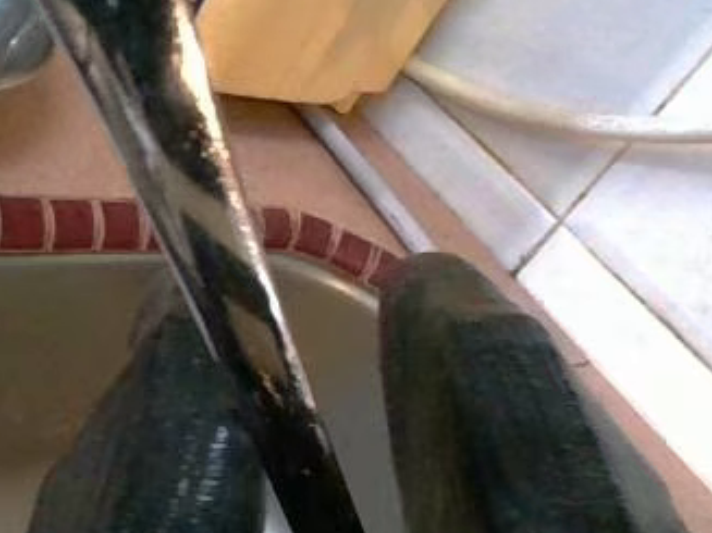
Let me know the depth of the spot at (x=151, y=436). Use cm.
6.3
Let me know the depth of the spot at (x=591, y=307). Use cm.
41.8
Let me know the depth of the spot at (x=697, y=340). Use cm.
39.1
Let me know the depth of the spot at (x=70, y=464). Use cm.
6.4
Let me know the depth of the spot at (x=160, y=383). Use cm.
6.8
